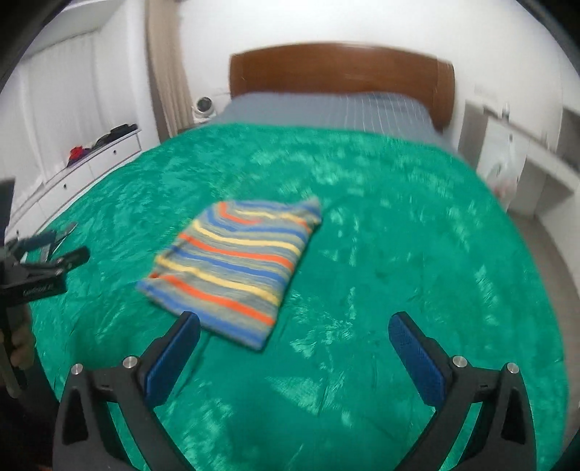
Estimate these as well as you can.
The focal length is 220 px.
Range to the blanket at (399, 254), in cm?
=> Approx. 30.6 centimetres
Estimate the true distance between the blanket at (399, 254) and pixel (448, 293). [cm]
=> Approx. 9.7 centimetres
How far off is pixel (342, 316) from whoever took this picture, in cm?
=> Approx. 24.0 centimetres
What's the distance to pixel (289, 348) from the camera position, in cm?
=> Approx. 21.3 centimetres
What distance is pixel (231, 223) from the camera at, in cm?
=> Approx. 35.1 centimetres
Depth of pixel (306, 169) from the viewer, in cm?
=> Approx. 54.0 centimetres
